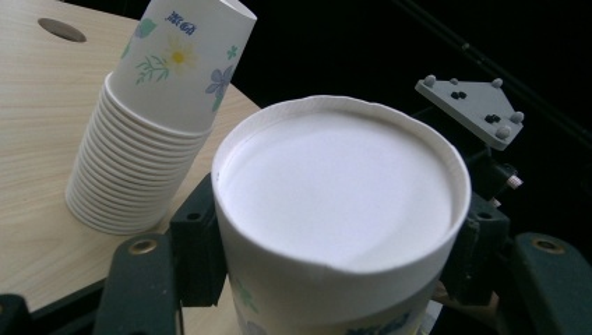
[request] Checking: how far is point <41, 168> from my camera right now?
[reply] 22.8 centimetres
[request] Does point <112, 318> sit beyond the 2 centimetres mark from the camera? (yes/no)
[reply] Yes
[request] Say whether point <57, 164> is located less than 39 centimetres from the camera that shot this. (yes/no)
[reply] Yes
